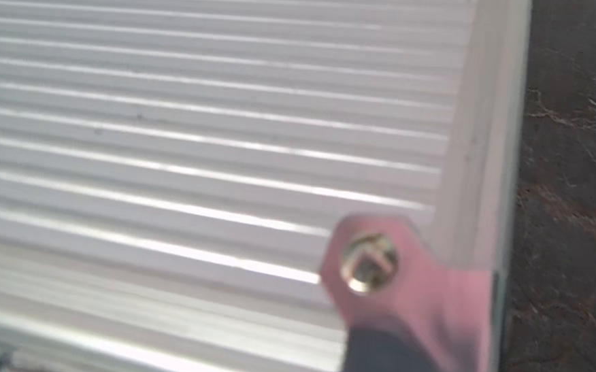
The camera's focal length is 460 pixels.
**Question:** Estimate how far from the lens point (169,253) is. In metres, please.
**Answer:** 0.075 metres

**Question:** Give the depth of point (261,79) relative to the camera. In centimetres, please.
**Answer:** 8.7 centimetres

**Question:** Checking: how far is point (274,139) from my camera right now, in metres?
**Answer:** 0.079 metres

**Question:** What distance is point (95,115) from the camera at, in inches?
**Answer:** 3.6 inches

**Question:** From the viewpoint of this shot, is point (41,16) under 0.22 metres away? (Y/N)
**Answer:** Y

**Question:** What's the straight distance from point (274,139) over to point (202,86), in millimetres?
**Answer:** 20 millimetres

